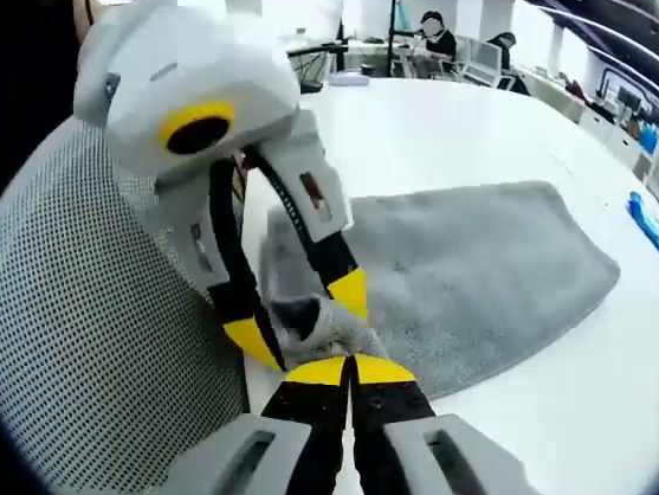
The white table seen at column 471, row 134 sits 0.37 m from the camera.
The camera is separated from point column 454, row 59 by 2.02 m.
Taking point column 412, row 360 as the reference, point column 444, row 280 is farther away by 0.04 m.
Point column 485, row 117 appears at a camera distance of 0.44 m.
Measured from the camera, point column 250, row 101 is 0.06 m away.
